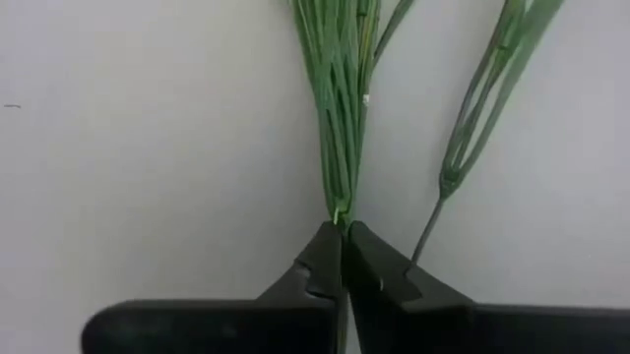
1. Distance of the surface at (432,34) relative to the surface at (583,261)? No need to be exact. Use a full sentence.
The distance separating the surface at (583,261) and the surface at (432,34) is roughly 99mm.
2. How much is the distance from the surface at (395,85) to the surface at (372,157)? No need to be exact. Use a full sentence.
A string stretched from the surface at (395,85) to the surface at (372,157) would measure 27mm.
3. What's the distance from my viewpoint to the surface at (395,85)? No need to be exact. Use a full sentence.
The distance between the lens and the surface at (395,85) is 112mm.
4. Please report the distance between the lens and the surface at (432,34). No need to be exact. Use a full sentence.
The distance from the camera to the surface at (432,34) is 110mm.
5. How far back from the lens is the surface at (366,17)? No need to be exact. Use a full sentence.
The surface at (366,17) sits 107mm from the camera.
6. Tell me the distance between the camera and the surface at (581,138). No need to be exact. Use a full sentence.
In this image, the depth of the surface at (581,138) is roughly 112mm.
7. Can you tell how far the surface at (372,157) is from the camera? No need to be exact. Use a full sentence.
The camera is separated from the surface at (372,157) by 114mm.
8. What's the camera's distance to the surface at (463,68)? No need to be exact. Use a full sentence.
The estimated depth of the surface at (463,68) from the camera is 111mm.
